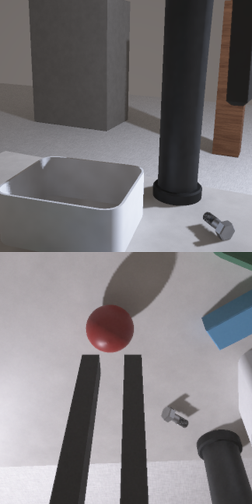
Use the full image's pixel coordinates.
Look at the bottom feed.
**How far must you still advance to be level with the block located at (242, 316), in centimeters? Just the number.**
22.0

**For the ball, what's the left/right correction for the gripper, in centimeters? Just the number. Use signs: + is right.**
-1.9

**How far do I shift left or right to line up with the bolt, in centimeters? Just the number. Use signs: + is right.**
+8.1

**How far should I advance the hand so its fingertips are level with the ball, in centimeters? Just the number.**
20.0

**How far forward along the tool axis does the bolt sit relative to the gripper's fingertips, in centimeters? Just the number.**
23.7

